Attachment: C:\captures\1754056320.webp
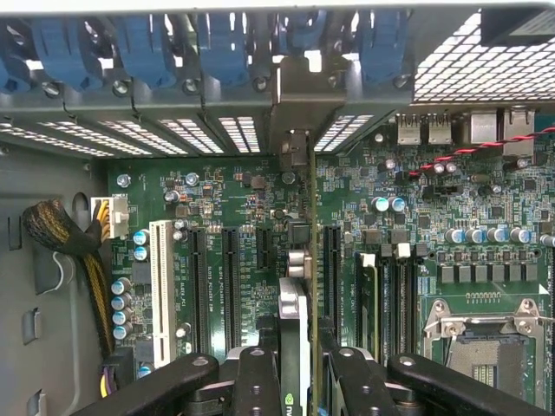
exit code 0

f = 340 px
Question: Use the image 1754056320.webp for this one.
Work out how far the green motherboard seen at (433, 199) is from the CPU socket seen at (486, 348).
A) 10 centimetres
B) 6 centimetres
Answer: A) 10 centimetres

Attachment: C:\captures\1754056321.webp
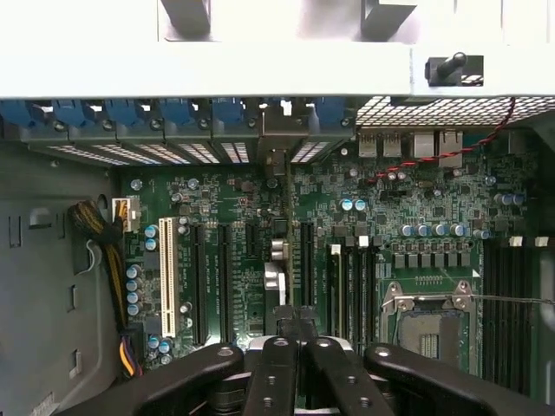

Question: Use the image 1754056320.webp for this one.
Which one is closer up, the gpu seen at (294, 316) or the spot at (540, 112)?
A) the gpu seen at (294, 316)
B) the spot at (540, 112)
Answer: A) the gpu seen at (294, 316)

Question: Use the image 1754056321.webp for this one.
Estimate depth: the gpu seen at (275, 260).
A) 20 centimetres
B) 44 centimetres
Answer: A) 20 centimetres

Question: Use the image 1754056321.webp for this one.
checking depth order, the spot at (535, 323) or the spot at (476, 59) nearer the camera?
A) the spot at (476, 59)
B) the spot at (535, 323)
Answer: A) the spot at (476, 59)

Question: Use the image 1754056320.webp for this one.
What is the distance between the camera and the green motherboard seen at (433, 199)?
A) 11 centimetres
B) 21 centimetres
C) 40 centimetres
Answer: B) 21 centimetres

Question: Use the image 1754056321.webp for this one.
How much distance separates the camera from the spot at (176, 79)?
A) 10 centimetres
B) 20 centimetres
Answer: A) 10 centimetres

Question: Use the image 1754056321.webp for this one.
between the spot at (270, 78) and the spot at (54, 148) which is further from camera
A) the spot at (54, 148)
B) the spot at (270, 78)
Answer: A) the spot at (54, 148)

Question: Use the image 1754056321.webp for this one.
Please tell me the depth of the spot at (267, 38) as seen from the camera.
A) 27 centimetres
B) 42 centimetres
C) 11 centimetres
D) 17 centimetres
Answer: A) 27 centimetres

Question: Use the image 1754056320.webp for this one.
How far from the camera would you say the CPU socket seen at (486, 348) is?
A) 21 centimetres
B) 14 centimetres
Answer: A) 21 centimetres

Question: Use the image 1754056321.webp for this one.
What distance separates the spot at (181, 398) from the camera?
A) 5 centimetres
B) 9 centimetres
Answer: B) 9 centimetres

